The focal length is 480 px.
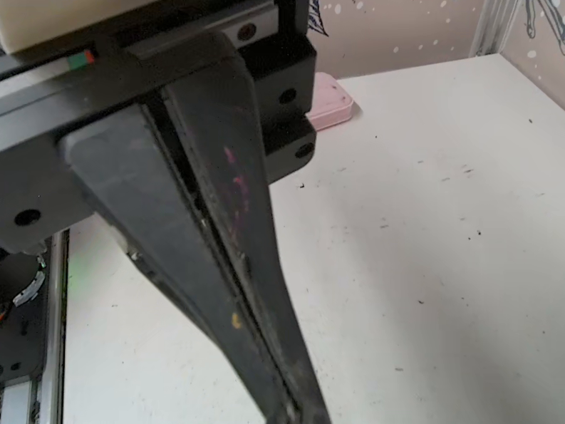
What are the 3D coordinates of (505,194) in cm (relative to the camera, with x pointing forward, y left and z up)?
(59.5, -28.1, 2.3)

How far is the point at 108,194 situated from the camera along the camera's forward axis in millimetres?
105

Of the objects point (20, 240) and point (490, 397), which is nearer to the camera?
point (20, 240)

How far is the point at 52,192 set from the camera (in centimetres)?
12.2

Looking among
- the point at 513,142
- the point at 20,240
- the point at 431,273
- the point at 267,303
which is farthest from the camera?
the point at 513,142

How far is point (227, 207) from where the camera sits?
0.110 m

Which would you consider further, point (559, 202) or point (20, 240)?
point (559, 202)

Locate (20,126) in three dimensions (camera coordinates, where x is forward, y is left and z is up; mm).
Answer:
(108, 58, 18)

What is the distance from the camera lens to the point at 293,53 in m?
0.144

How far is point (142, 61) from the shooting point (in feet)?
0.382

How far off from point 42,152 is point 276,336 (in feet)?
0.215

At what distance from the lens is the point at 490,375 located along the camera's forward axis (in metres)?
0.448

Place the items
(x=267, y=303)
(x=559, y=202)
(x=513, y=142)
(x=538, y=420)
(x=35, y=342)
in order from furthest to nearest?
(x=513, y=142) → (x=559, y=202) → (x=35, y=342) → (x=538, y=420) → (x=267, y=303)

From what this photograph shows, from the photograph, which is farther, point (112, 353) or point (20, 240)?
point (112, 353)

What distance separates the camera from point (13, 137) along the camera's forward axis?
10.6 centimetres

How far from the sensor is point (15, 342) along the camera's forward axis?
459mm

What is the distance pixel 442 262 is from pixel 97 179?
0.476 metres

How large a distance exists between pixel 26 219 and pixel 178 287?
2.01 inches

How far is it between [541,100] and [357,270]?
440 mm

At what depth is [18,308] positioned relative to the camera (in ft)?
1.570

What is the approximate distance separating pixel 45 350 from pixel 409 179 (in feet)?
1.422

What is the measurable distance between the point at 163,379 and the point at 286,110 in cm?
35.0

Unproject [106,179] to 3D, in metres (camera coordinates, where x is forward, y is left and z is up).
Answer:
(0.105, 0.038, 0.007)
